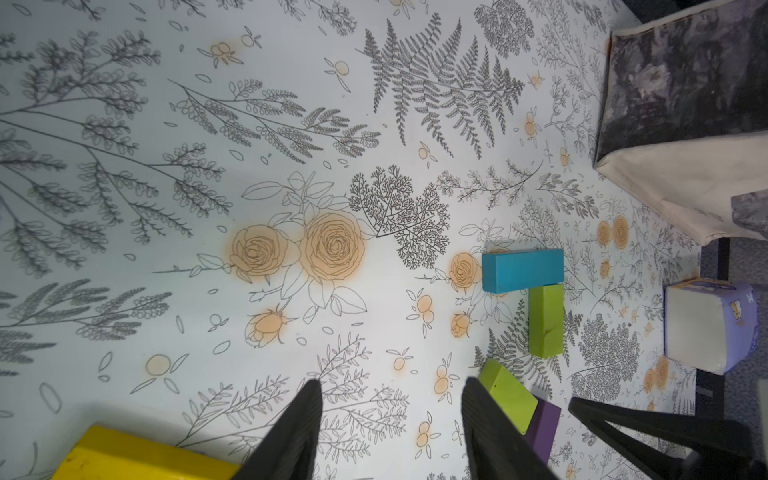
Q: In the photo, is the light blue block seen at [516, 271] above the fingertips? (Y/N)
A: Y.
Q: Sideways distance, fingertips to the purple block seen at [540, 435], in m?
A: Looks like 0.132 metres to the right.
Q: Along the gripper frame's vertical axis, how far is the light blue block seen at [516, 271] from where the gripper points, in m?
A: Go 0.033 metres down.
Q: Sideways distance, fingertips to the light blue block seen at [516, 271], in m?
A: Looks like 0.104 metres to the right.
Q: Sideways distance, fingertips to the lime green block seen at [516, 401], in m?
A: Looks like 0.104 metres to the right.
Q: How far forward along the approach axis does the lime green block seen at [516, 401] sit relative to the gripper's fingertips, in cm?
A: It's 7.7 centimetres.
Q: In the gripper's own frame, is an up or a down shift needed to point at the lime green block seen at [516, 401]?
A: You'd move down.
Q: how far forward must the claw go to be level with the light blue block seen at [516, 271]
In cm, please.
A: Estimated 12.2 centimetres.
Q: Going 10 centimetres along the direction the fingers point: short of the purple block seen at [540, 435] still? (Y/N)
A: N
